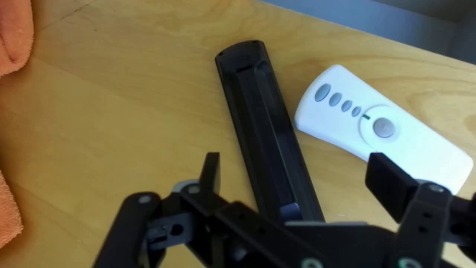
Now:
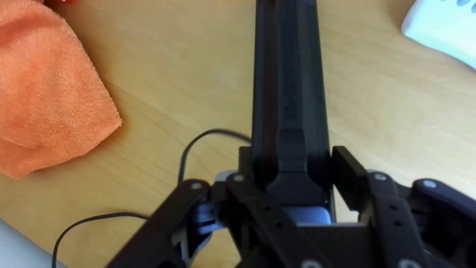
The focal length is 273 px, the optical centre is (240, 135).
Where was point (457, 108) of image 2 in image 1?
[358, 195]
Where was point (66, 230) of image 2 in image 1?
out of view
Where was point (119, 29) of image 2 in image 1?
[34, 131]
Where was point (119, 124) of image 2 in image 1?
[19, 231]
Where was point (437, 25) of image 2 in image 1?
[318, 122]
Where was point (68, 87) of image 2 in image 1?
out of view
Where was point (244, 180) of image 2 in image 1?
on the gripper
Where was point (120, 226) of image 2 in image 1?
out of view
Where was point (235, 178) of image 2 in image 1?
on the gripper
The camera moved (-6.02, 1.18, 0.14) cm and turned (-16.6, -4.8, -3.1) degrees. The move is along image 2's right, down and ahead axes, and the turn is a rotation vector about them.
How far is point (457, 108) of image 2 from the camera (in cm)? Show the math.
Same point in image 1: (358, 195)
Lens distortion: small
Without the rotation = (358, 195) rotated by (16.6, 4.8, 3.1) degrees = (382, 123)
Parallax in x = 382 - 457 = -75 px
Pixels from centre = 382 - 240 = 142 px
Depth = (focal length * move right - pixels from centre * move ahead) / parallax = (273 * (-6.02) - 142 * 0.14) / (-75) = (-1643.46 - 19.88) / (-75) = -1663.34 / (-75) = 22.2 cm
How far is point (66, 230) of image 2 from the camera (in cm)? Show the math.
Same point in image 1: out of view, so can't triangulate
Depth by eye: about 31.5 cm
